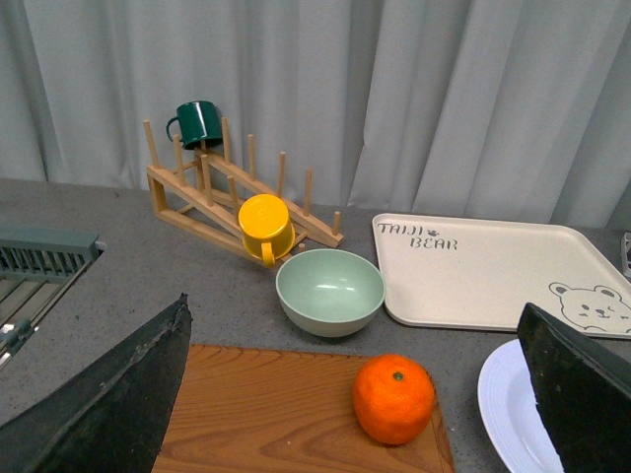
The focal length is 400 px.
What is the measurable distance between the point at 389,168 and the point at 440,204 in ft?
0.392

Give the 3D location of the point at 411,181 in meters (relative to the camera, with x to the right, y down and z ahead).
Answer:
(0.183, -0.115, 0.742)

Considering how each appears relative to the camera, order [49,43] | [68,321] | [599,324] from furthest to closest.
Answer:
[49,43] > [599,324] > [68,321]

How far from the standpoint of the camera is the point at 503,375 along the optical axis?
41.9cm

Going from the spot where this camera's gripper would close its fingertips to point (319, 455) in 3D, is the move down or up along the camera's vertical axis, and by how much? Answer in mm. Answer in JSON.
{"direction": "down", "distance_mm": 175}

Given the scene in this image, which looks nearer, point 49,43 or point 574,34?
point 574,34

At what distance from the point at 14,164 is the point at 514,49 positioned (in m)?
0.941

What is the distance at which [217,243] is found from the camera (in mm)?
642

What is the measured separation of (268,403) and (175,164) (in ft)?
1.732

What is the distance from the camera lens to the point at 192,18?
0.627 meters

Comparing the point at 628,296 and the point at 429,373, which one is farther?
the point at 628,296

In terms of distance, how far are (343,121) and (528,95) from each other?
30.2cm

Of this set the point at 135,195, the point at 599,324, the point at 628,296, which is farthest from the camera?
the point at 135,195

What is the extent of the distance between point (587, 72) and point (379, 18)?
1.090ft

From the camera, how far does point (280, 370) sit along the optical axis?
0.430 meters

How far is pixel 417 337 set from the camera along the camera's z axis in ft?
1.632

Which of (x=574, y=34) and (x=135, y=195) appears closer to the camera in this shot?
(x=574, y=34)

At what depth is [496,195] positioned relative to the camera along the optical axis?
0.731 metres

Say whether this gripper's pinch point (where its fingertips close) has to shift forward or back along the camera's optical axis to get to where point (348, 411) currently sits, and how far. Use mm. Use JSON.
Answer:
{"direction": "forward", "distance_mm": 292}

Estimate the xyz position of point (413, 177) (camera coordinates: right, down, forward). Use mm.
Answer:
(185, -121, 738)

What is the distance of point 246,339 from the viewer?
18.83 inches

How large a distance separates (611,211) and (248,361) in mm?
738

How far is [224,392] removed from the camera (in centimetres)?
40.3

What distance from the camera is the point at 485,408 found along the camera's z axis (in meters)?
0.382

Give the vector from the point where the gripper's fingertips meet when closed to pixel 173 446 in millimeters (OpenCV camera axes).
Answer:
(-138, 166, 250)

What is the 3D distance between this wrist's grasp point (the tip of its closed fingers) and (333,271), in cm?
44.4

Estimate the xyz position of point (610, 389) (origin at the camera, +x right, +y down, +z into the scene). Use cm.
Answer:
(5.4, 2.7, 7.1)
